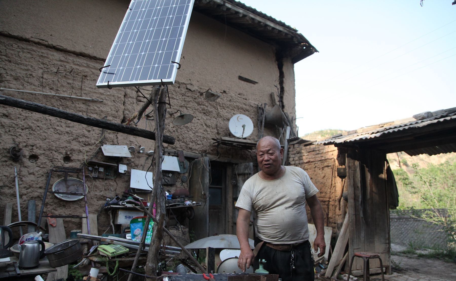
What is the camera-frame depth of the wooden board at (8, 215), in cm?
477.0
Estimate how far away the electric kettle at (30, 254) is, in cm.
353.1
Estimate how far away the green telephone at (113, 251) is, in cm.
358.2
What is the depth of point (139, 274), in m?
2.744
